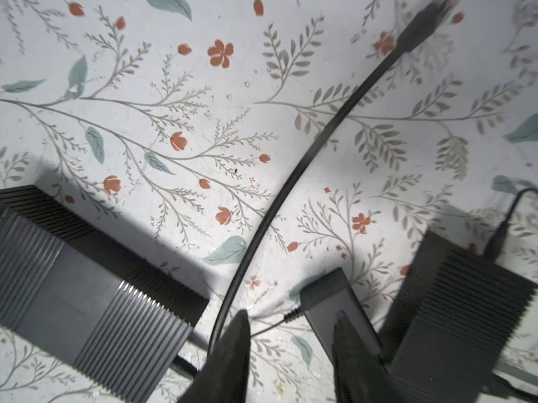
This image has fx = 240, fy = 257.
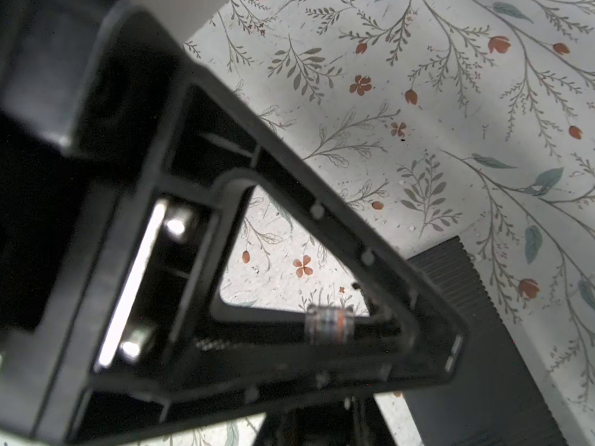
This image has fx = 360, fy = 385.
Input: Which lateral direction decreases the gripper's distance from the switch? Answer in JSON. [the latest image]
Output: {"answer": "right"}
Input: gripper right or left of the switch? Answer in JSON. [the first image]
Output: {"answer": "right"}
